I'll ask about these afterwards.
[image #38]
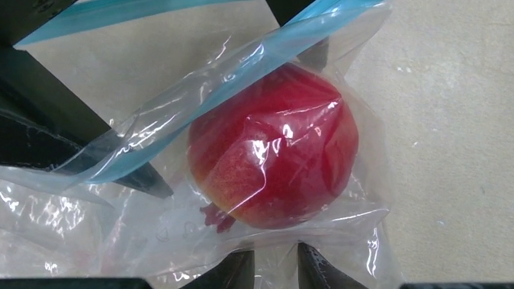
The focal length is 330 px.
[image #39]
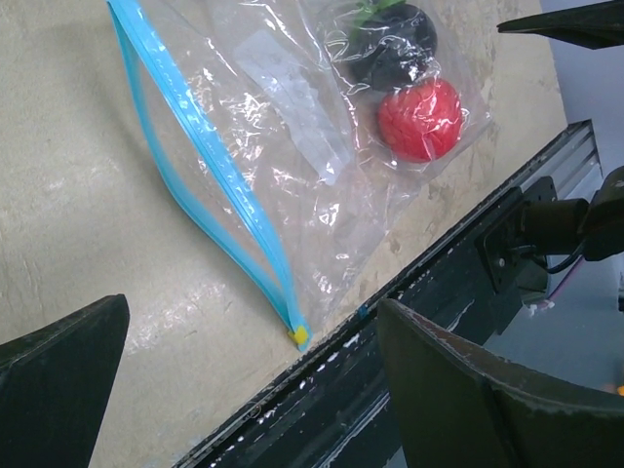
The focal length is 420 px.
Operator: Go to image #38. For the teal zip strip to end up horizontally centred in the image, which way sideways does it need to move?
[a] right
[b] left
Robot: [a] right
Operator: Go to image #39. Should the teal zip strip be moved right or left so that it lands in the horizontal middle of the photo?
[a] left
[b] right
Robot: [b] right
